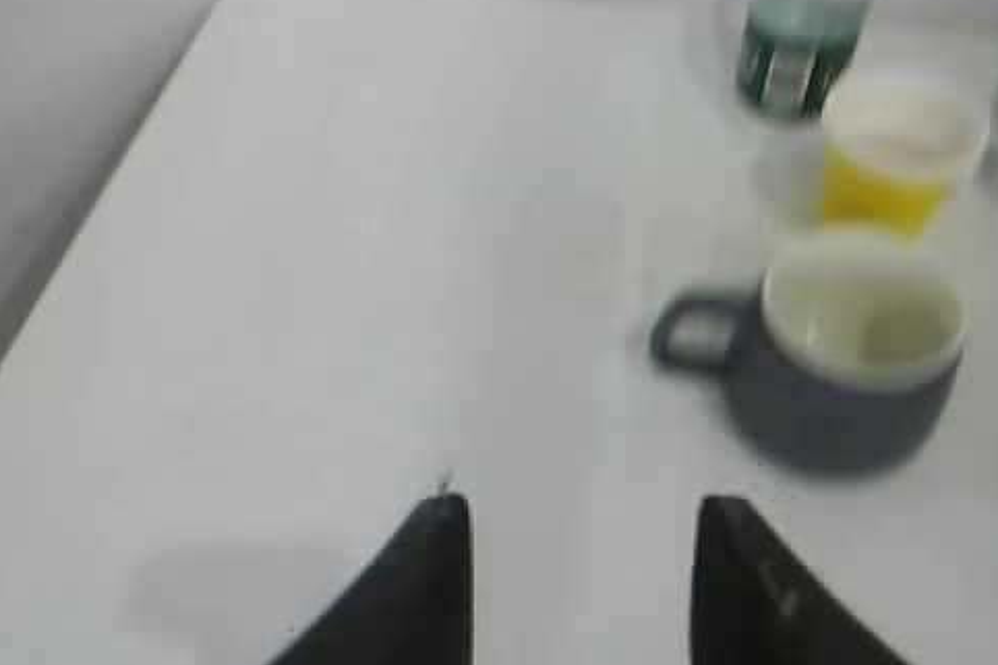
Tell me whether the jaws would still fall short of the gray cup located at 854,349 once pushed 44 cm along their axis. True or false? false
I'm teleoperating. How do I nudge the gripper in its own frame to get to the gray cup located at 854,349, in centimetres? 12.3 cm to the right, 10.3 cm down, 30.5 cm forward
